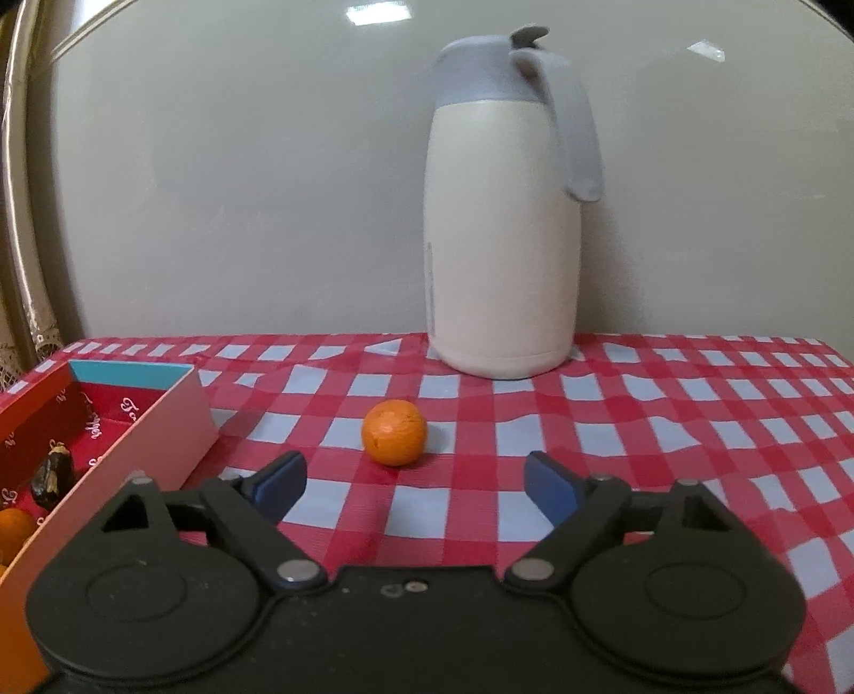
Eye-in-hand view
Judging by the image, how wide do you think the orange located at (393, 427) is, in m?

0.037 m

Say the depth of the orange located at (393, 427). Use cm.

21.4 cm

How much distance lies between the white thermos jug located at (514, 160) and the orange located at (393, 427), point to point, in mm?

187 mm

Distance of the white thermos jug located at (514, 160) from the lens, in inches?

9.2 in

